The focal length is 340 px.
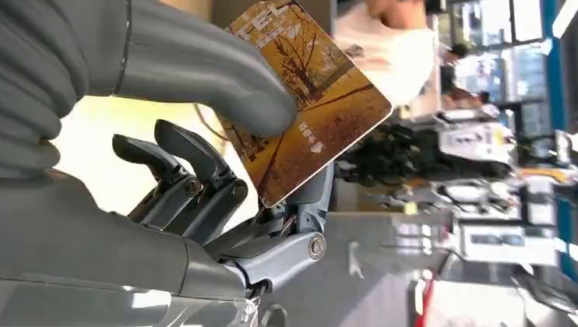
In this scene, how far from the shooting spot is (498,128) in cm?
166.4

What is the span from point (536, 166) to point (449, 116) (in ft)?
1.583

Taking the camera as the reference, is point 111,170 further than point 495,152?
No

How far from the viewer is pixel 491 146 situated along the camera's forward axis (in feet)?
5.445

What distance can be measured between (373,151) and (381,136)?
0.092 metres

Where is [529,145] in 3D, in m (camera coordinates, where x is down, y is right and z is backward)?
(-0.089, 1.177, -1.627)

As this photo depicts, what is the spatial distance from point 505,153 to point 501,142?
0.203 ft

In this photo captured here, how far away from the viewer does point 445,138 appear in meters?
1.725

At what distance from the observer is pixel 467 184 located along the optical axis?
5.500 feet

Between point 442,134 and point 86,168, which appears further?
point 442,134

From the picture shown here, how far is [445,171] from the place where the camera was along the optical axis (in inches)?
67.13

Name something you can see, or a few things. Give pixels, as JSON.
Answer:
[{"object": "card", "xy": [305, 100]}]

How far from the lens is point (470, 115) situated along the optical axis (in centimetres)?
180.0

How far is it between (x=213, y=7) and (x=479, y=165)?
1557 millimetres

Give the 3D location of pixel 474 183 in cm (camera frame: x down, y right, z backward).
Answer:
(10.0, 93.0, -166.8)

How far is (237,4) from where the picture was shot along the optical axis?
1.747 feet

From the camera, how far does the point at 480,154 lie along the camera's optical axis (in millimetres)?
1667
